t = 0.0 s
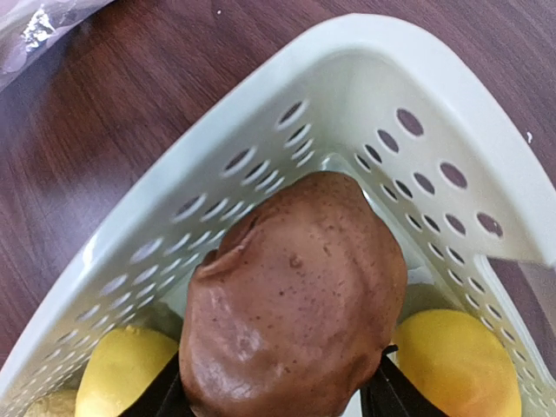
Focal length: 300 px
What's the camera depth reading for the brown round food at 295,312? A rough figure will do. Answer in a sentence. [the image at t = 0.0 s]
The brown round food at 295,312 sits about 2 inches away.
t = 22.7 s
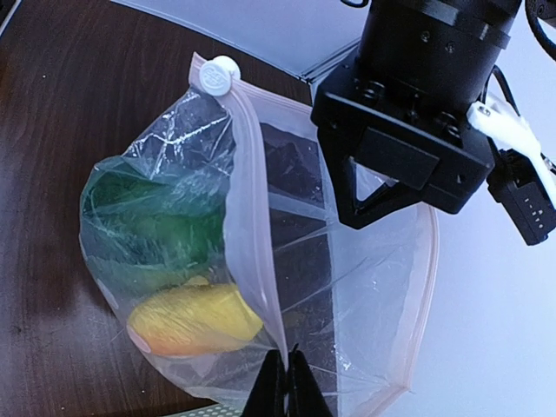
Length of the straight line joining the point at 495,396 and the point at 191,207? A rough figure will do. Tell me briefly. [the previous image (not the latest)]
Somewhere around 5 inches.
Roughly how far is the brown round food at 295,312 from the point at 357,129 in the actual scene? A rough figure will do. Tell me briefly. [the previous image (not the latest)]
roughly 2 inches
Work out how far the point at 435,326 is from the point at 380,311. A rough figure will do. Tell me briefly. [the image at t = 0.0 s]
Just about 2 inches.
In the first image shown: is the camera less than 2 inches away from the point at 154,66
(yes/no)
no
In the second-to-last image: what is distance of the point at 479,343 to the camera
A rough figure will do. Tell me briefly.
Estimated at 3 inches.
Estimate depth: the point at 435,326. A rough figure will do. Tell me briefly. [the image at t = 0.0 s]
4 inches or so.
